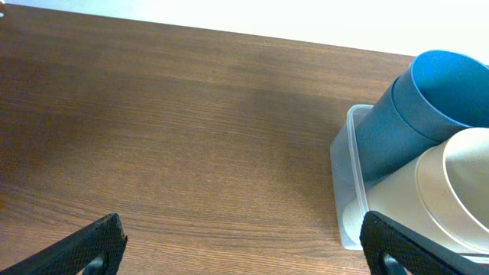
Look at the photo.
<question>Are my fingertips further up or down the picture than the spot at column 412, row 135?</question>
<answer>down</answer>
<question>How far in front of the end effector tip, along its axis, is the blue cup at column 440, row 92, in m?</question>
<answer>0.189 meters</answer>
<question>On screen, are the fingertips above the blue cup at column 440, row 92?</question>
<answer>no</answer>
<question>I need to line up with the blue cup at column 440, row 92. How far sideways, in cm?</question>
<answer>21.1 centimeters to the right</answer>
